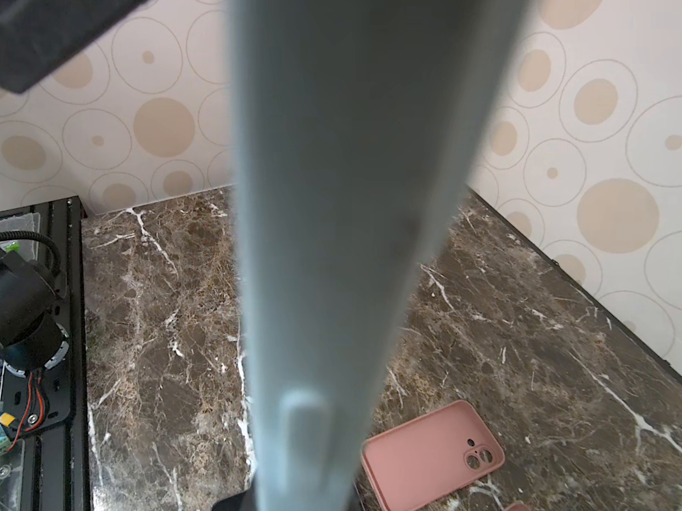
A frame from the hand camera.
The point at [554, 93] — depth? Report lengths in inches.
24.9 inches
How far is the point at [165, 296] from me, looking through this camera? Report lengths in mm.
507 millimetres
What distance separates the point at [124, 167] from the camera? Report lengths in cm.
63.7 centimetres
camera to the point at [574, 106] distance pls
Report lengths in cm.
61.1 centimetres
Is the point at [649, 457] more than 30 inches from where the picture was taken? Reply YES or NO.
NO
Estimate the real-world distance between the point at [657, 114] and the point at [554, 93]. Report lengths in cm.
14.4 centimetres
